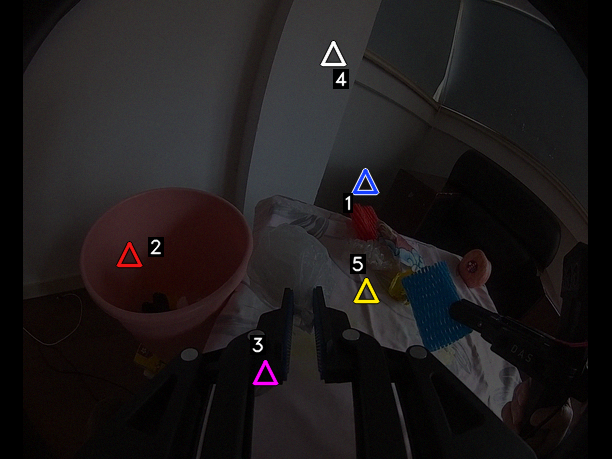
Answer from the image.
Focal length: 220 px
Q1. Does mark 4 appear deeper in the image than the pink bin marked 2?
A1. yes

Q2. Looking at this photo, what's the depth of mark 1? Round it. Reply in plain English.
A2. From where the picture was taken, mark 1 is about 125 centimeters away.

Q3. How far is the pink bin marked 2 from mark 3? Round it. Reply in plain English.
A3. A string stretched from the pink bin marked 2 to mark 3 would measure 33 centimeters.

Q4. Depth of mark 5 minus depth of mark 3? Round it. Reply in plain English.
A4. The depth gap between mark 3 and the farther mark 5 is 22 centimeters.

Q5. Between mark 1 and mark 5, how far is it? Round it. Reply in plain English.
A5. The straight-line distance between mark 5 and mark 1 is 109 centimeters.

